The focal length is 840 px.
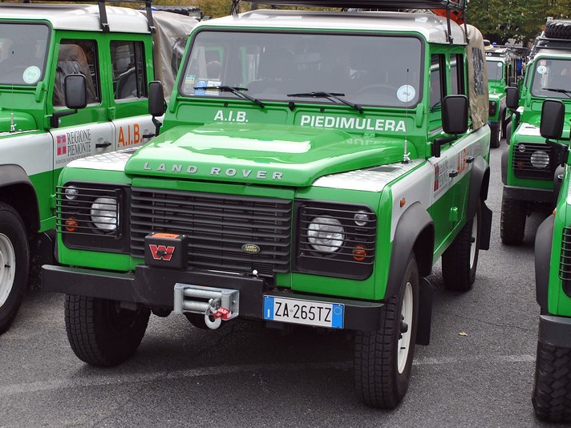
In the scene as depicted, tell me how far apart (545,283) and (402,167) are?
123 cm

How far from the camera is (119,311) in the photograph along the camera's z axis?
518cm

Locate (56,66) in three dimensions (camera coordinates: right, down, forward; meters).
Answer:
(-1.78, -1.14, 6.45)

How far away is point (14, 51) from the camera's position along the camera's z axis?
21.2 ft

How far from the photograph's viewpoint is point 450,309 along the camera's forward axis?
6.88m

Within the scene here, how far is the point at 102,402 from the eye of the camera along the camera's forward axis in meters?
4.79

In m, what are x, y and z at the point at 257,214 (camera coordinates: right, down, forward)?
(-0.15, 0.00, 4.37)

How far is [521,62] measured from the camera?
2866 cm

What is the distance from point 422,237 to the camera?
509 cm

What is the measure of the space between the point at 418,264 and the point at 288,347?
1166 millimetres

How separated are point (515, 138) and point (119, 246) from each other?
569 centimetres

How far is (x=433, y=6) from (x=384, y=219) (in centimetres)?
241

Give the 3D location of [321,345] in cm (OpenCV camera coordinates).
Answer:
(25, 91, 584)

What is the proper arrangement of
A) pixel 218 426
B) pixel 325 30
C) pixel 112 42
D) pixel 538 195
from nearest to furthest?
pixel 218 426 → pixel 325 30 → pixel 112 42 → pixel 538 195

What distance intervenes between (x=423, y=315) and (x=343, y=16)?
2239mm

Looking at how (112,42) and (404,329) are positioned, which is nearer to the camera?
(404,329)

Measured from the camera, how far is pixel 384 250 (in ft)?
14.0

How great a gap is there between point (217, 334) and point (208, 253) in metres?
1.66

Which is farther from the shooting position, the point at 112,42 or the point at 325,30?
the point at 112,42

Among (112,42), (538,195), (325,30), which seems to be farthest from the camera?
(538,195)

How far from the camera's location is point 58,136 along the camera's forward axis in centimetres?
642

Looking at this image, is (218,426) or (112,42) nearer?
(218,426)

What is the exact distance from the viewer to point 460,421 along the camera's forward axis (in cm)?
471
